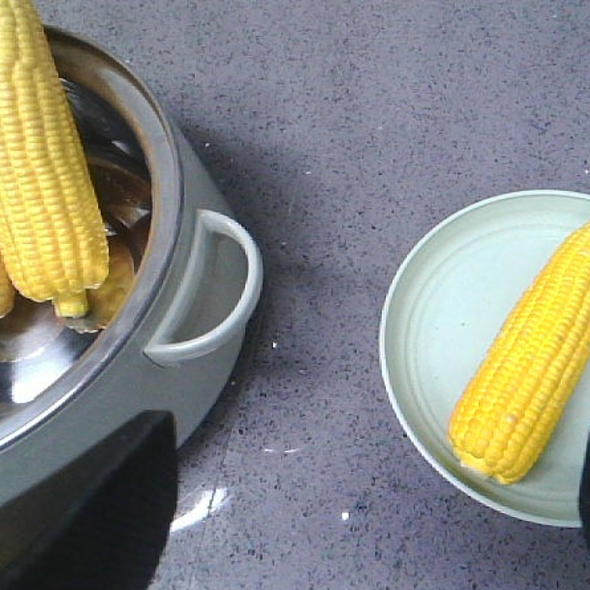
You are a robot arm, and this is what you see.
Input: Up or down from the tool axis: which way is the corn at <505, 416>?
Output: Down
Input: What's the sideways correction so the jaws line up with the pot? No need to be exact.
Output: Left by 14 centimetres
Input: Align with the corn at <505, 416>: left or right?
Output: Right
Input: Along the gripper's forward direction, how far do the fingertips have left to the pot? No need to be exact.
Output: 13 centimetres
